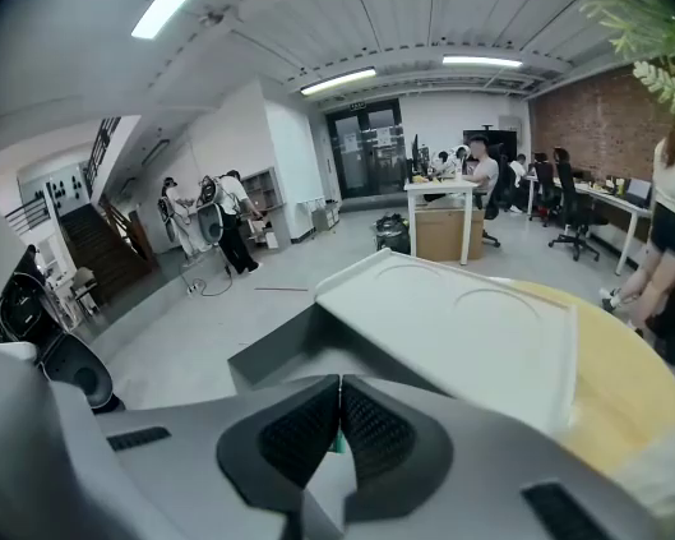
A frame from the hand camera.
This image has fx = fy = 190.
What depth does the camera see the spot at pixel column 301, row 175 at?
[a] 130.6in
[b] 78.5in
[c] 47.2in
[a]
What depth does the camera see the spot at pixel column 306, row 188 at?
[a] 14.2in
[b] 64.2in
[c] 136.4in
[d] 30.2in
[c]
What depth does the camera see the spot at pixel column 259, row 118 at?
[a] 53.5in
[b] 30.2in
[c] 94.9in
[c]
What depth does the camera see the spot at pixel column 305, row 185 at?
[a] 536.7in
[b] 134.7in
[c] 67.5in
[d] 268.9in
[b]
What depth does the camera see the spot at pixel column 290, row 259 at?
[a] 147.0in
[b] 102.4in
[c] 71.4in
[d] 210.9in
[b]
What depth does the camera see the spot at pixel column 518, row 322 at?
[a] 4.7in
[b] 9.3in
[a]
